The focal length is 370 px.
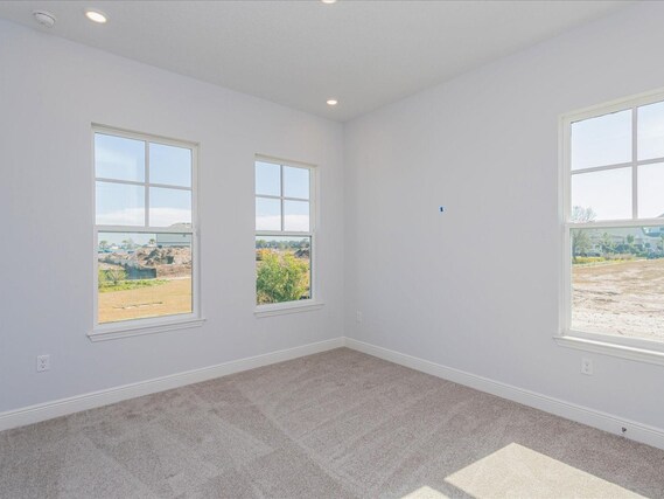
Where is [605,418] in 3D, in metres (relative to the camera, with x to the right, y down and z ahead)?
(1.86, 1.15, 2.43)

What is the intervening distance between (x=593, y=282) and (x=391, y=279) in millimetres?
1921

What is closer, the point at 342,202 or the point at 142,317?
the point at 142,317

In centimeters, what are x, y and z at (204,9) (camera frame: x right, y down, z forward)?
(-85, -160, 248)

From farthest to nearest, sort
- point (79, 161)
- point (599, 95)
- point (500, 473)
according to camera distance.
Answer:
point (79, 161), point (599, 95), point (500, 473)

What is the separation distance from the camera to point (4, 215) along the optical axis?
2.63 metres

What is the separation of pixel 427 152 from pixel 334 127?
1415mm

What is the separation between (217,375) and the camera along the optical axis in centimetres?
359

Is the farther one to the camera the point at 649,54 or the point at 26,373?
the point at 26,373

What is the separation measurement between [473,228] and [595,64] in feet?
4.74

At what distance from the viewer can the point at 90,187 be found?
9.71 feet

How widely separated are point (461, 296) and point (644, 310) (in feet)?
4.33

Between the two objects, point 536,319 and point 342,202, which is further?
point 342,202

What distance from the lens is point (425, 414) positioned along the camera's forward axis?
2743 millimetres

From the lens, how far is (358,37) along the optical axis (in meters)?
2.76

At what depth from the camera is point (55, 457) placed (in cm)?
228

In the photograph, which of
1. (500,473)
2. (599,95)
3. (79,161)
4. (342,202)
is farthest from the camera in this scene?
(342,202)

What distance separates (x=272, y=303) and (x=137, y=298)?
4.45 ft

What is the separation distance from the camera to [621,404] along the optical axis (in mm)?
2368

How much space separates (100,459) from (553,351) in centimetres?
313

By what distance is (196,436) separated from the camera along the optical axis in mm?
2491

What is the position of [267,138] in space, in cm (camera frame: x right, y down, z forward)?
(-69, -119, 397)

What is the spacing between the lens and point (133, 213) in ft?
10.6
